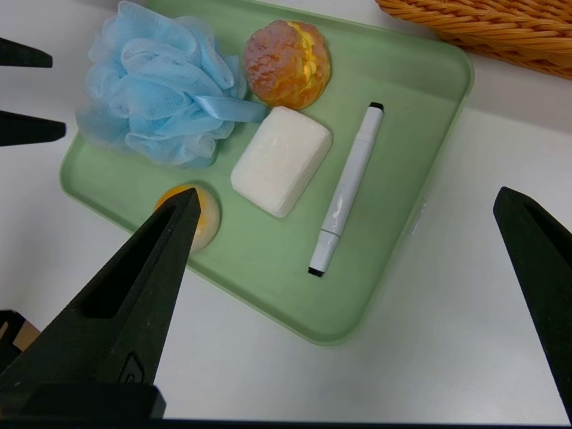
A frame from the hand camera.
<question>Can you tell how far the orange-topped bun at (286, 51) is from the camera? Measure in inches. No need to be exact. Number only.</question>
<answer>13</answer>
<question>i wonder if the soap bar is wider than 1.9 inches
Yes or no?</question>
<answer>yes</answer>
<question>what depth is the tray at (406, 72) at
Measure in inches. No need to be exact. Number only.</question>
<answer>13</answer>
